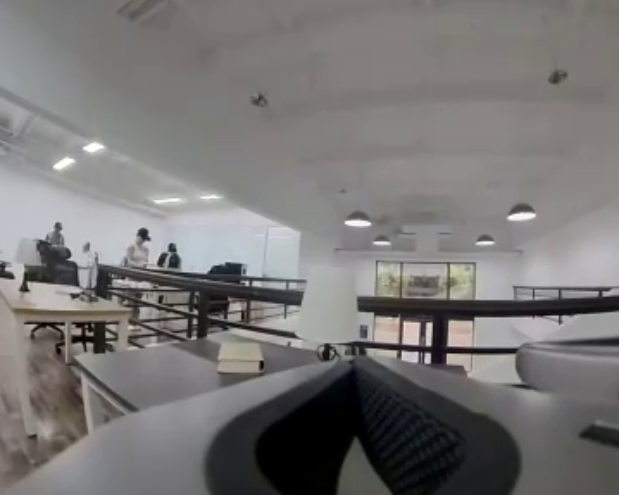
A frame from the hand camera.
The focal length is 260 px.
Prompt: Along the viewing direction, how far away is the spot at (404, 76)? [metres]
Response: 2.74 meters

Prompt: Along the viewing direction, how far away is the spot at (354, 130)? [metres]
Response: 4.06 meters

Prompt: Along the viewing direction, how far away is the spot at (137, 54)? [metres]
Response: 2.18 meters

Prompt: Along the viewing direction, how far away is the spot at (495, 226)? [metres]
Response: 6.25 meters

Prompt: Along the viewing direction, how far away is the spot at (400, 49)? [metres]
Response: 2.33 meters

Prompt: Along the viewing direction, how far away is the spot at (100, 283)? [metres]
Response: 2.23 meters

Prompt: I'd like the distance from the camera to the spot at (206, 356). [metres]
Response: 0.99 meters

